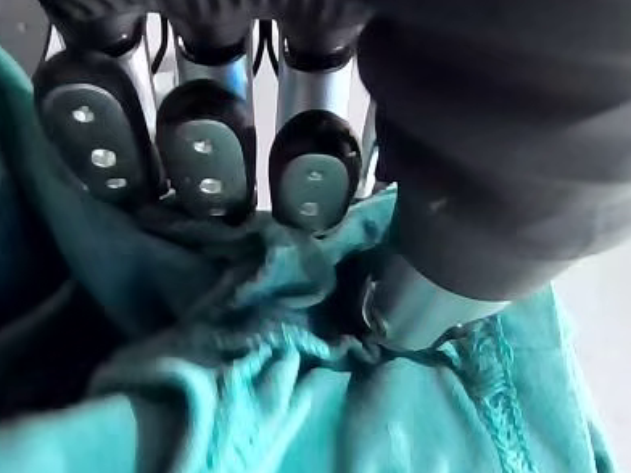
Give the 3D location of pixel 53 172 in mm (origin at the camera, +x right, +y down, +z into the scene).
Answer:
(-65, -16, 123)

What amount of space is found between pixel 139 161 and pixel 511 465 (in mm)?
95

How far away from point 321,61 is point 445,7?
0.04 meters

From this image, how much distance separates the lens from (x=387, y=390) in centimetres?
9.5

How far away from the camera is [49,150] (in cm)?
12.6

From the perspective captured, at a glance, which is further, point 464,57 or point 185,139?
point 185,139

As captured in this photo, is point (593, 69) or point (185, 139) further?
point (185, 139)

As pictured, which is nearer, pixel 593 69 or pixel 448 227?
pixel 593 69

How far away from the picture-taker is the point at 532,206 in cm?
6.8

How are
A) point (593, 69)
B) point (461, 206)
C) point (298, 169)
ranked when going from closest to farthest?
point (593, 69) < point (461, 206) < point (298, 169)

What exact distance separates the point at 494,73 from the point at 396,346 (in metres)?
0.06

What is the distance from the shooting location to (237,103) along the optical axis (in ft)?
0.33

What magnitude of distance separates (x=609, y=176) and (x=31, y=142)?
13.0 centimetres

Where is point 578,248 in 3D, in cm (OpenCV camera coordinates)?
(4.2, 0.2, 7.7)

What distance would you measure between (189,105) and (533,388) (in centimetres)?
8.9

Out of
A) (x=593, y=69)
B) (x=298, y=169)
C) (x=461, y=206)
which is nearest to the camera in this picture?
(x=593, y=69)

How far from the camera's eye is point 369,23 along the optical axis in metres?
0.07

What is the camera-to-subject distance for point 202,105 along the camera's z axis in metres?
0.10

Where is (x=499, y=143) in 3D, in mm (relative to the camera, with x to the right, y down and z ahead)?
(23, -12, 61)

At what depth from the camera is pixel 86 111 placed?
0.09 m

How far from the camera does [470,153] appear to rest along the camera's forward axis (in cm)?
6.4

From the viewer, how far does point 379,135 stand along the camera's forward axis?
0.07 m
